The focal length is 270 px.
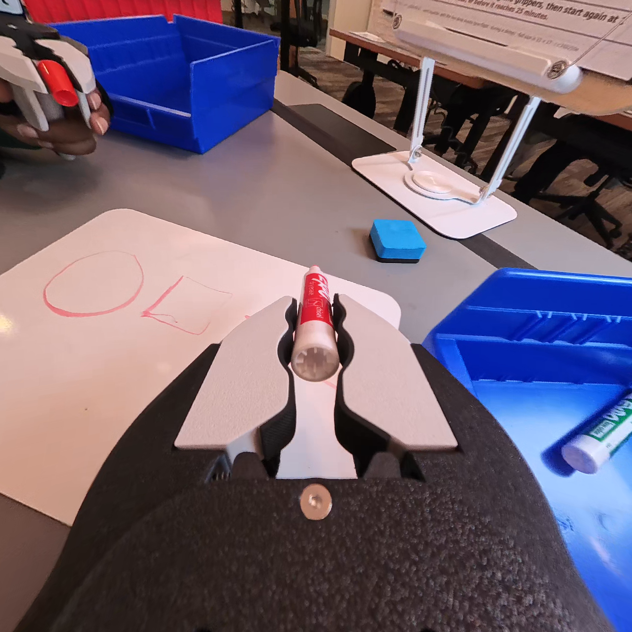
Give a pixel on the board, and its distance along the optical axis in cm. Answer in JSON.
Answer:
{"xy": [191, 253], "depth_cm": 26.0}

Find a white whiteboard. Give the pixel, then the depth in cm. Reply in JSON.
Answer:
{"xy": [102, 376], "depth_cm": 17.8}

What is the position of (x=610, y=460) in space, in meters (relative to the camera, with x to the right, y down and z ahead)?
(0.207, 0.101, 0.186)

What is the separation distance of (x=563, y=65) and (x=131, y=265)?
402 mm

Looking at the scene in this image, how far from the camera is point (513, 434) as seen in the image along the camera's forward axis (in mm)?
189

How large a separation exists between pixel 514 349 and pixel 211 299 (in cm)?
23.4

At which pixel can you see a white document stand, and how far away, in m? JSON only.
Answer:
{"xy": [434, 191], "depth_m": 0.386}

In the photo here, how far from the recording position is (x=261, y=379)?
81mm

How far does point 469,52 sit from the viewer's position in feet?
0.859

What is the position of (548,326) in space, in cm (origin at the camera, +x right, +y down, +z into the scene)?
(14.6, 0.7, 16.6)

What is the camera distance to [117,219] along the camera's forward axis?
0.911 ft

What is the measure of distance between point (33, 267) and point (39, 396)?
0.130m

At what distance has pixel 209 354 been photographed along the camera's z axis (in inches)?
3.54

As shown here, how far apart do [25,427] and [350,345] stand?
0.655 feet

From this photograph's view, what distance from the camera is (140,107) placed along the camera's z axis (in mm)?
343

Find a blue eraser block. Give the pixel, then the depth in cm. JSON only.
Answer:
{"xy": [397, 241], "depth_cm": 28.3}

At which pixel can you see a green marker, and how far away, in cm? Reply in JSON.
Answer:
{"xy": [602, 441], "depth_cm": 17.4}

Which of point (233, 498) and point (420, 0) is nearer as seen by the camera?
point (233, 498)

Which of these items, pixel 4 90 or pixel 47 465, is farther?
pixel 4 90

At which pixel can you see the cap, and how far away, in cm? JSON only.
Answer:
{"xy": [56, 85], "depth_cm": 20.5}

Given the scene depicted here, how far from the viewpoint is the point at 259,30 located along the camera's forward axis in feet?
13.634

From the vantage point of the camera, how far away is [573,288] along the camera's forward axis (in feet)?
0.474

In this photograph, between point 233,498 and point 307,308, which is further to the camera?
point 307,308
